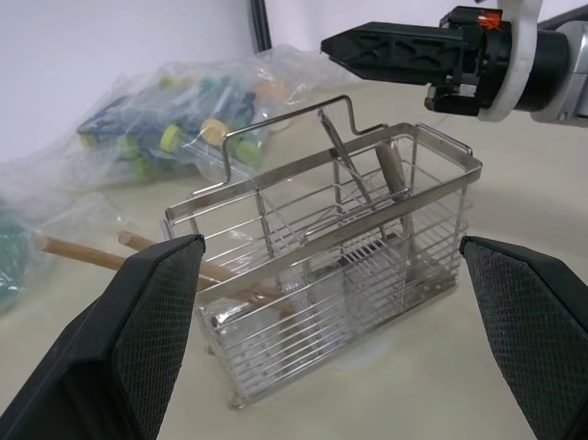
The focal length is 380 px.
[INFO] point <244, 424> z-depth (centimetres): 26.8
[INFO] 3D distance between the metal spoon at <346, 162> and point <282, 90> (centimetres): 39.4
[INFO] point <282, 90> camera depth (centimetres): 62.6
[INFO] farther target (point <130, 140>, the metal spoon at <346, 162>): point <130, 140>
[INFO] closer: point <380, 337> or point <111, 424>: point <111, 424>
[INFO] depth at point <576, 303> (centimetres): 6.4
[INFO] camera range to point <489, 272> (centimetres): 8.9
